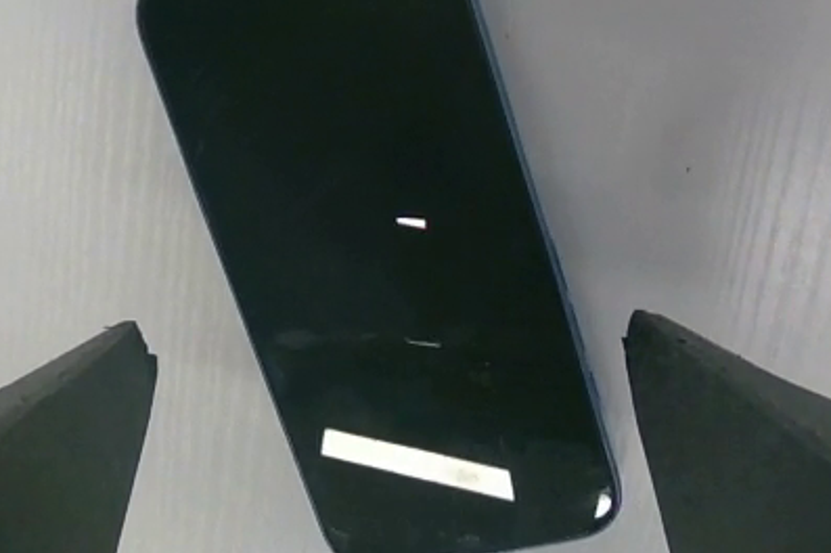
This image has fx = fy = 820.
The side-to-side move that centers the gripper on the phone at (363, 216) is 0.6 cm left.
Measured along the approach axis, the fingertips are short of the phone at (363, 216) by 3.4 cm.
